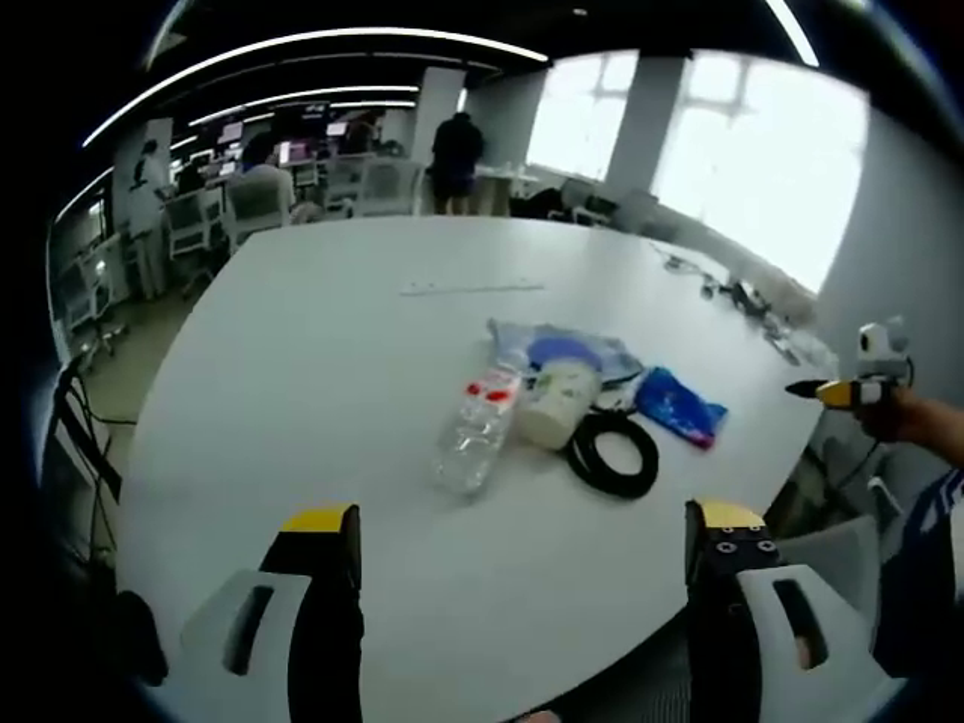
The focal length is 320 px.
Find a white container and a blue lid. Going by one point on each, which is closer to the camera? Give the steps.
White container: at (567, 387), depth ≈ 31.2 cm
Blue lid: at (547, 350), depth ≈ 44.2 cm
Comparison: 31.2 < 44.2
Closer: white container
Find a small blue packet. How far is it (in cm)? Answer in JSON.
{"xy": [665, 398], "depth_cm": 40.8}
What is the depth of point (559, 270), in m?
0.76
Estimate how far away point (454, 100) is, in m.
4.00
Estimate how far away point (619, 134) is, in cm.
251.3
